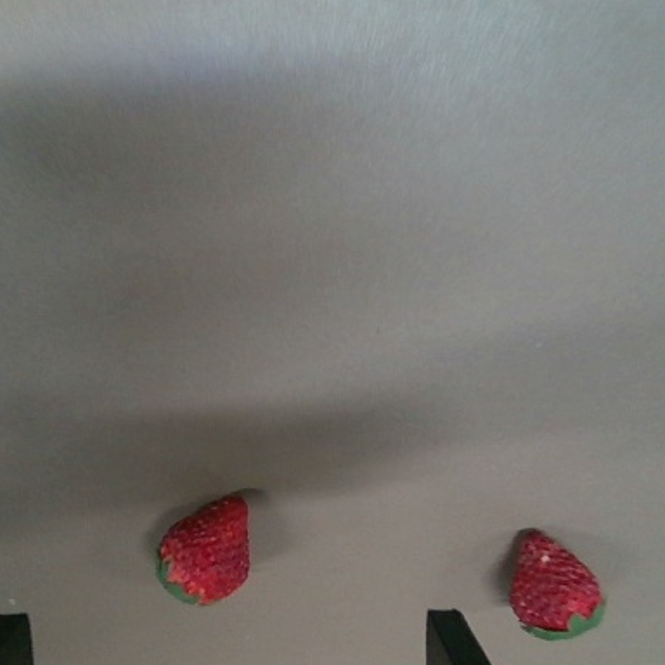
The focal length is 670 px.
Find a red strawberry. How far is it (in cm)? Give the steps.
Pixel: (203, 551)
Opposite edges: (203, 508), (203, 605)
Span in pixels = 605 - 508 = 97 px
Actual span ≈ 3.2 cm
Distance from the camera = focal length · actual span / span in pixels = 670 · 3.2 / 97 = 22.1 cm
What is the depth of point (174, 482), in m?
0.235
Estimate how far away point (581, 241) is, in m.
0.202
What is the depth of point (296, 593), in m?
0.258
